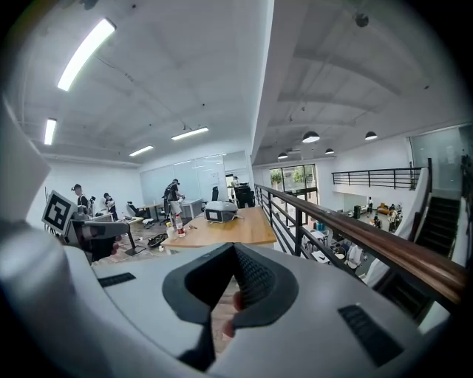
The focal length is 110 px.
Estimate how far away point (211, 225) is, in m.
1.23
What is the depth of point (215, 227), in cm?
114.9
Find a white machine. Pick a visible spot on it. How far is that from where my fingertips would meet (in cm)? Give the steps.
Where the fingertips would meet: pixel (228, 240), depth ≈ 10.7 cm
White machine: pixel (219, 212), depth ≈ 124.5 cm
Ahead = object depth - fingertip depth = 124.5 - 10.7 = 113.8 cm
Right of the fingertips ≈ -17.4 cm
Down from the fingertips ≈ 22.0 cm
Total distance = √(ahead² + right² + down²) = √(113.8² + (-17.4)² + 22.0²) = 117.2 cm
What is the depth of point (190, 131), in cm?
302.6
